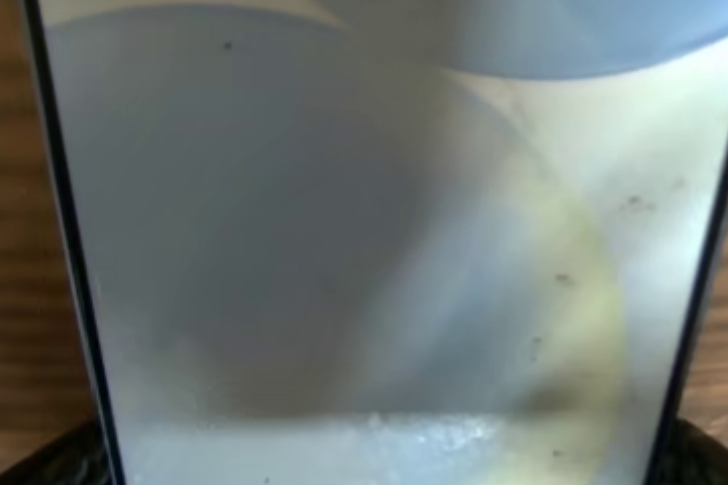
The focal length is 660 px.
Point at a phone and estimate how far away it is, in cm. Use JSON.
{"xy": [397, 67], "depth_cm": 6.6}
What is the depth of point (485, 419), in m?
0.08
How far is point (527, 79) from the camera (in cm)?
6.7
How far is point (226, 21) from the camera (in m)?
0.06
